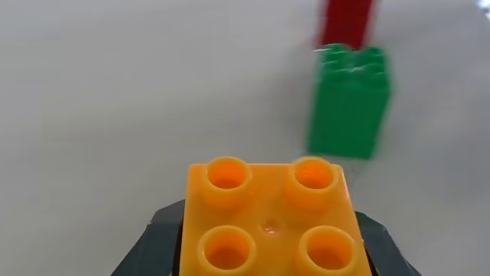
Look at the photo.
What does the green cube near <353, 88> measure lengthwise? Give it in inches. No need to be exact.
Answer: About 2 inches.
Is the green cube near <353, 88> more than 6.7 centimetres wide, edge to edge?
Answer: Nope.
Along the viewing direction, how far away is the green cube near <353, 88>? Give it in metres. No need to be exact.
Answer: About 0.16 metres.
